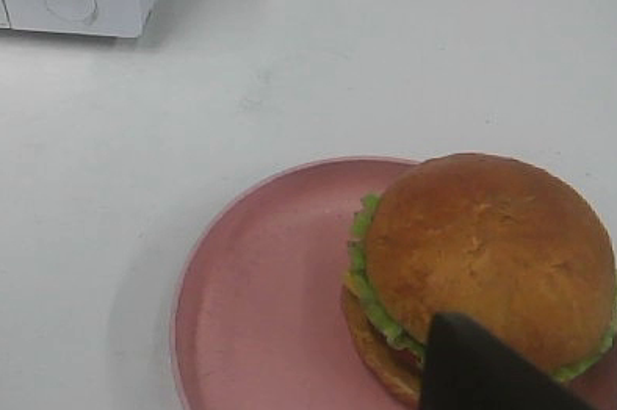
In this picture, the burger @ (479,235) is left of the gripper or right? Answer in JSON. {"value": "right"}
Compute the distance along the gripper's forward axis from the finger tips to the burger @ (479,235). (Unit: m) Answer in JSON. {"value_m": 0.176}
